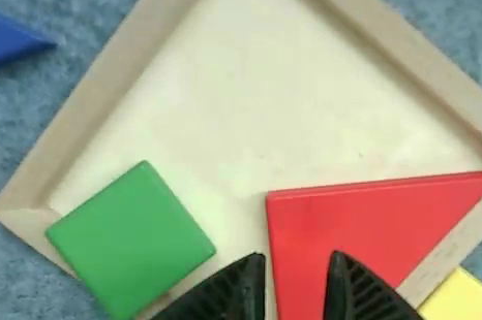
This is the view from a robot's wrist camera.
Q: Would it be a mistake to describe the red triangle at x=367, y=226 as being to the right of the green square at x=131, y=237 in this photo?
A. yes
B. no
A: B.
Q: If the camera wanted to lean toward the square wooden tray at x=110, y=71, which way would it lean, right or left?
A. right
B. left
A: B.
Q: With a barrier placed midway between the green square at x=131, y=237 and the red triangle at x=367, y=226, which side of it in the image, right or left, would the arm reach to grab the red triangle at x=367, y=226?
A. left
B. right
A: B.
